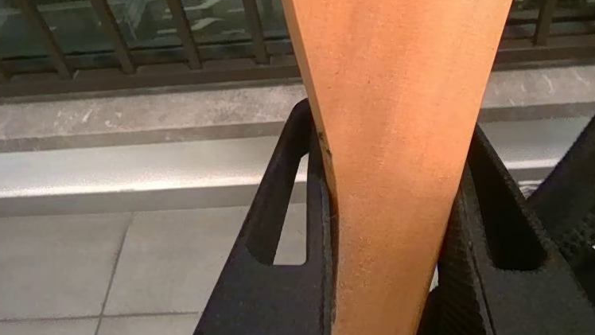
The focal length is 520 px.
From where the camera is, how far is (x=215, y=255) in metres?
1.102

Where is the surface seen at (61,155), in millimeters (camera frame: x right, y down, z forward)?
(-475, -26, 1079)

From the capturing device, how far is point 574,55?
896 mm

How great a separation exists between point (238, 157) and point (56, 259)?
17.85 inches

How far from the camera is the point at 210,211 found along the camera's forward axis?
116.9cm

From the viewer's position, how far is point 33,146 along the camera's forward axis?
3.315 ft

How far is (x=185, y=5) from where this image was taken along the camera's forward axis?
90.3cm

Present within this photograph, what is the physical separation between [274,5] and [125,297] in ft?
2.118

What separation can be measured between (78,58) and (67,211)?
38.0 centimetres

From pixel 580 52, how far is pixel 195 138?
72.8 cm

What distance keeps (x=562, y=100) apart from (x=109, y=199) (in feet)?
3.102

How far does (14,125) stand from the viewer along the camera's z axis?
1017 millimetres

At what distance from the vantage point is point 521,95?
900mm

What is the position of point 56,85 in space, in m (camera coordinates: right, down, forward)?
(-0.456, -0.158, 1.004)

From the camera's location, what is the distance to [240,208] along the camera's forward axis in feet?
3.803

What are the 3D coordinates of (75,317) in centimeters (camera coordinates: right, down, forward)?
(-43.0, 29.2, 106.0)

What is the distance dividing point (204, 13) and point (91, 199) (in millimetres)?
508

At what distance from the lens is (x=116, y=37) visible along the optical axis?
924mm
